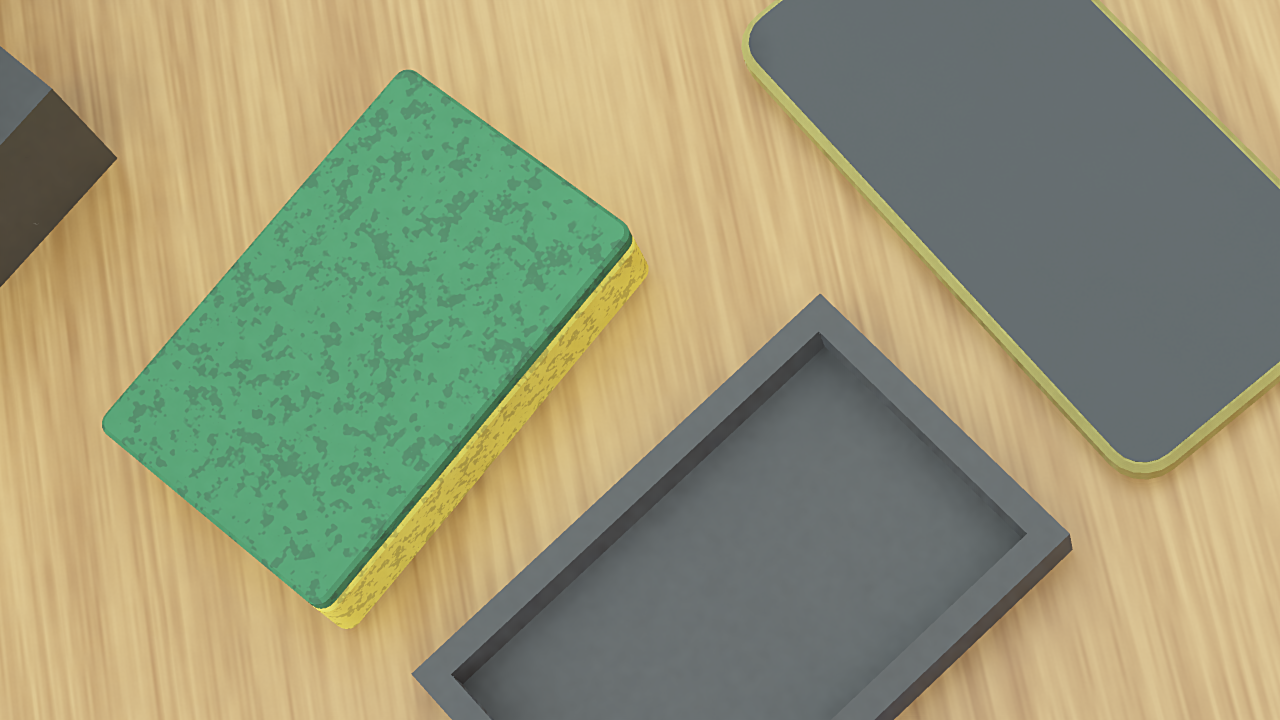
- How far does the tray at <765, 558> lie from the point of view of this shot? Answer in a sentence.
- The tray at <765, 558> lies at roughly 62.8 cm from the camera.
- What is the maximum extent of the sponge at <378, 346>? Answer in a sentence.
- The longest side of the sponge at <378, 346> is approximately 11.2 cm.
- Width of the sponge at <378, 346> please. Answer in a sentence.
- The estimated width of the sponge at <378, 346> is 7.7 cm.
